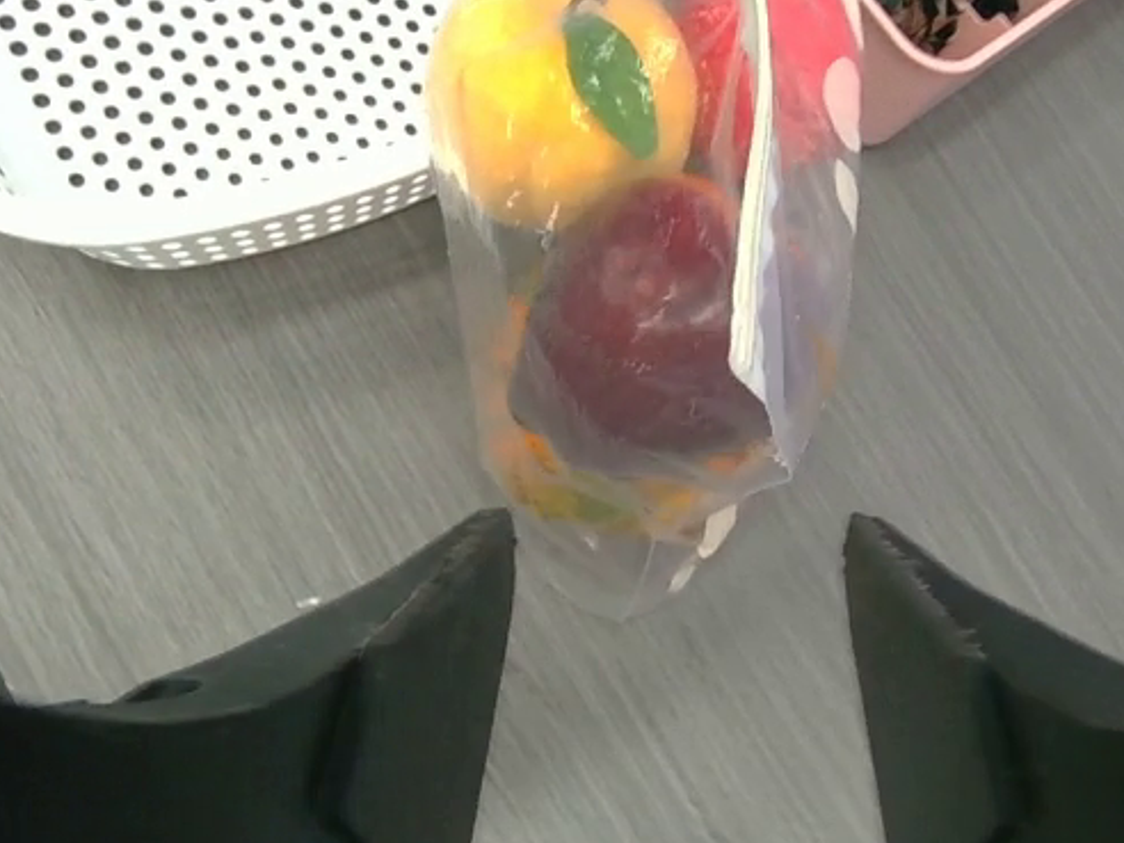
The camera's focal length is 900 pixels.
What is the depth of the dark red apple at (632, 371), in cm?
23.3
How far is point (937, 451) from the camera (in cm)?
43.1
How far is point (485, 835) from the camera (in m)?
0.335
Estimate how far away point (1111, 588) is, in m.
0.441
